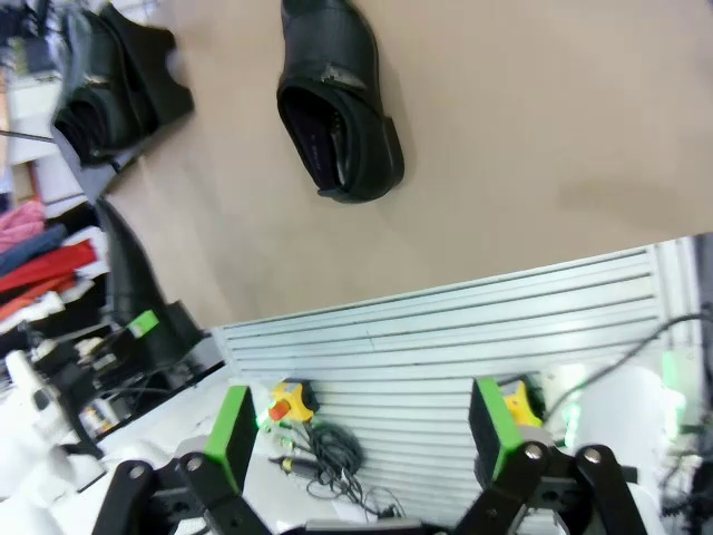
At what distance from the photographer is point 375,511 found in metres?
0.936

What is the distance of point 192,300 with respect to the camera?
0.772 meters

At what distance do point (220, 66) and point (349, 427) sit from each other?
2.448 feet

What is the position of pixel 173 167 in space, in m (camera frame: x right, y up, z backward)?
(-0.325, 0.194, -0.656)

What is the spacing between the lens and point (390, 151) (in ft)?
1.232

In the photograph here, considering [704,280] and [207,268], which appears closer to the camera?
[704,280]

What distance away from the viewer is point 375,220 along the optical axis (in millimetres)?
460

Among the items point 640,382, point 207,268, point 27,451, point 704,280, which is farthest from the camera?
point 207,268

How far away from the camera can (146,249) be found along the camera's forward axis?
0.821 meters

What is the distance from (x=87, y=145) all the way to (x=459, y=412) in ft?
2.532

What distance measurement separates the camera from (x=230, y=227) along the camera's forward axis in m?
0.617

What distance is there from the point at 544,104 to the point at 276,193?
0.355 meters

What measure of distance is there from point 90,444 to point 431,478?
2.151 feet

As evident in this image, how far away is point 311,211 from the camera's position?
1.675ft

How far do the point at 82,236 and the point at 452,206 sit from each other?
6.868 ft

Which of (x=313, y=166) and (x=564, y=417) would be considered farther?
(x=564, y=417)

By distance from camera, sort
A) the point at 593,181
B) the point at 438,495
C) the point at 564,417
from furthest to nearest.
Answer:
the point at 438,495
the point at 564,417
the point at 593,181

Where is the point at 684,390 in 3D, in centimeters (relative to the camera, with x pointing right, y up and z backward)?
(44.3, -15.3, -40.0)

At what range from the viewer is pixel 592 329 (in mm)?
479

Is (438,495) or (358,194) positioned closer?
(358,194)

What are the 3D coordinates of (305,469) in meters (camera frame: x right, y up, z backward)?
(-0.128, -0.493, -0.952)

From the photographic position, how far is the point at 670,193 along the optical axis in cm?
27.2

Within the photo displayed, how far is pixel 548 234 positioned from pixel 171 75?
577 millimetres
